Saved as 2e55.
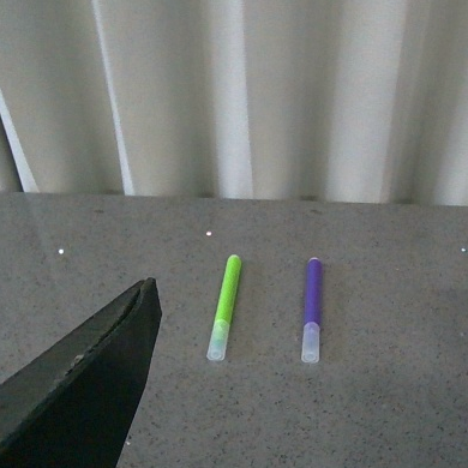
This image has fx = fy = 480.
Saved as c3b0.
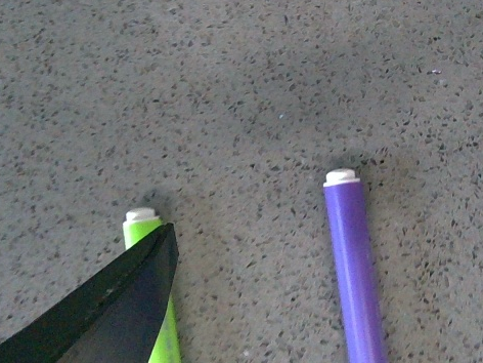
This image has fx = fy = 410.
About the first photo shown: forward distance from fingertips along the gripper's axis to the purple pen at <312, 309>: 27.7 cm.
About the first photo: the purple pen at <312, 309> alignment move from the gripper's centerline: 0.1 cm to the left / 26.1 cm down.
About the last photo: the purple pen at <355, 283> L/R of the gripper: Right.
